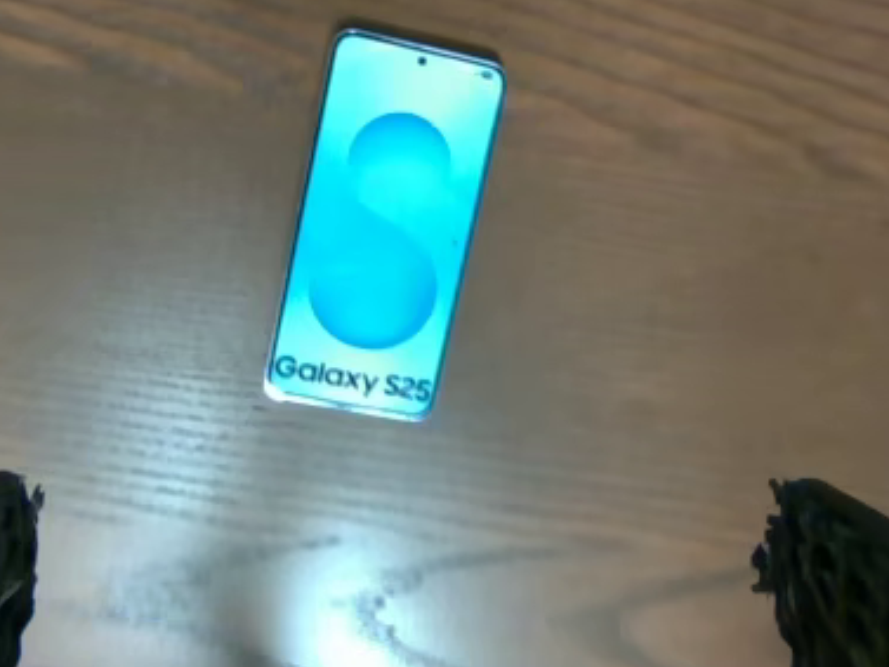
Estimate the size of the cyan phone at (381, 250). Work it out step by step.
True size ≈ 14.9 cm
Edge pixels: (349, 409), (424, 39)
Size in the image = √((424 − 349)² + (409 − 39)²) = 378 px
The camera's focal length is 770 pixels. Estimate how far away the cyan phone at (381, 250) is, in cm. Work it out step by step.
Depth = focal length × true size ÷ size in the image = 770 × 14.9 ÷ 378 = 30.4 cm
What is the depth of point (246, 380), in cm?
31.2
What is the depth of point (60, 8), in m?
0.279
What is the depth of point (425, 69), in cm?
29.4
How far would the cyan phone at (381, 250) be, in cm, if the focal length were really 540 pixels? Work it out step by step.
Depth = focal length × true size ÷ size in the image = 540 × 14.9 ÷ 378 = 21.3 cm
